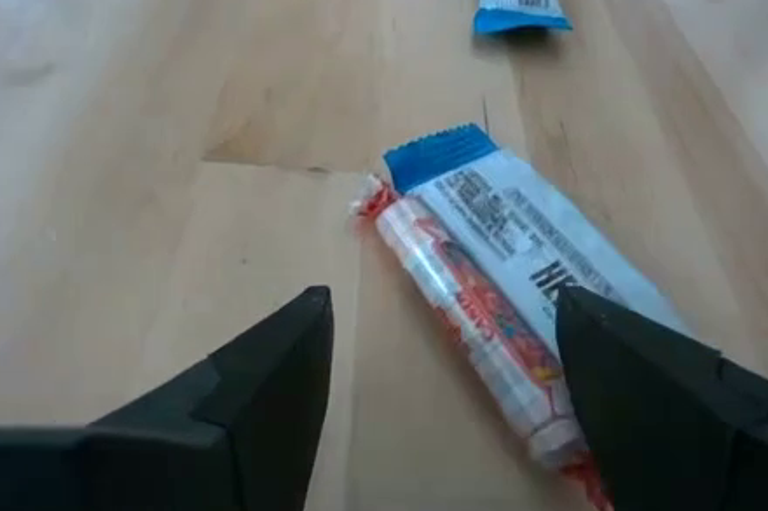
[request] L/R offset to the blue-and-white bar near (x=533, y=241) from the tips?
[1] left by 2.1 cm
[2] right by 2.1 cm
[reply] 2
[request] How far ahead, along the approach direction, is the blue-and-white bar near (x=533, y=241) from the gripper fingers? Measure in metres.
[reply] 0.021 m
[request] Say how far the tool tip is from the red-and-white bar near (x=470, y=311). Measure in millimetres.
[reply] 8 mm
